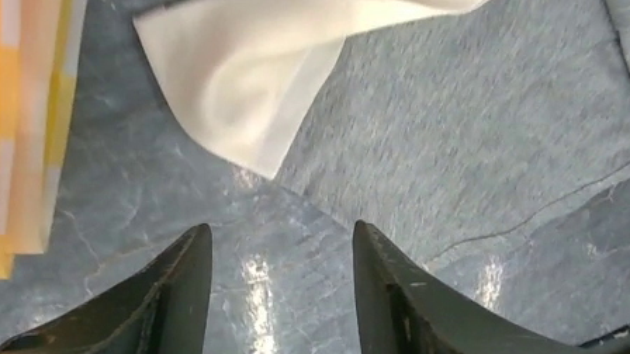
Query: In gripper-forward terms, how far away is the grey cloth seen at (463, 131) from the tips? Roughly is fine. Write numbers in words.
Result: Eight centimetres
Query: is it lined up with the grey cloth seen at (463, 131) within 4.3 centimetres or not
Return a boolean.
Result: False
